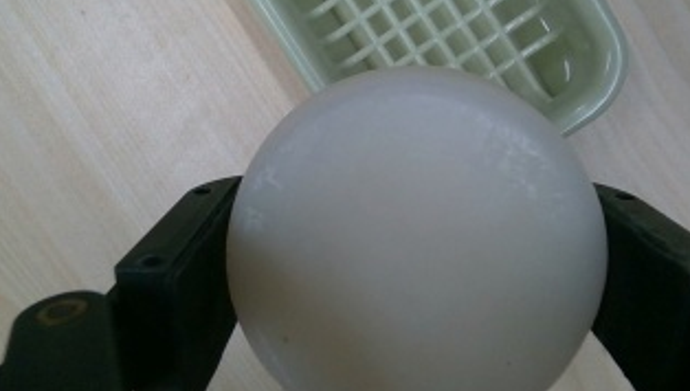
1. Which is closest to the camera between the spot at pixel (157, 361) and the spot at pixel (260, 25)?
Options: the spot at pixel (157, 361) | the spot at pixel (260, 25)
the spot at pixel (157, 361)
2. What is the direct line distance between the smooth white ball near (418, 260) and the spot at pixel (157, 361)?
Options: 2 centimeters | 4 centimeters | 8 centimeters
4 centimeters
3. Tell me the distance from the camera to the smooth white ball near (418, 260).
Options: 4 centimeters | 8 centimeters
8 centimeters
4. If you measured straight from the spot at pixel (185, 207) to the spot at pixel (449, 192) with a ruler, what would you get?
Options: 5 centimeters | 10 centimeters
5 centimeters
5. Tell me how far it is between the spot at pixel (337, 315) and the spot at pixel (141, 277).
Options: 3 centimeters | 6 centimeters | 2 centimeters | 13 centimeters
3 centimeters
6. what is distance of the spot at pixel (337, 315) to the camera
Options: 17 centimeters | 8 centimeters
8 centimeters
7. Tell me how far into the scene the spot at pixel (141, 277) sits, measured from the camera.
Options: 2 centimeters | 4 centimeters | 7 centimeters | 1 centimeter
7 centimeters
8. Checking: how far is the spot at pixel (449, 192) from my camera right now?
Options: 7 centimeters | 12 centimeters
7 centimeters
